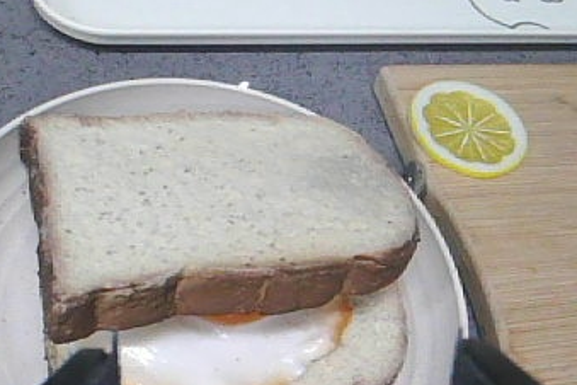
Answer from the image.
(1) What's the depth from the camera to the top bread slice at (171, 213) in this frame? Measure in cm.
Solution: 28.7 centimetres
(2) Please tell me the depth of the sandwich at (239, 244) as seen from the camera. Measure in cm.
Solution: 28.2 centimetres
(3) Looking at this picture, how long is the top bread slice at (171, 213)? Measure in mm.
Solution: 138 millimetres
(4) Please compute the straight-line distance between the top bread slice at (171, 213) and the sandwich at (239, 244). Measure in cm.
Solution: 2.6 centimetres
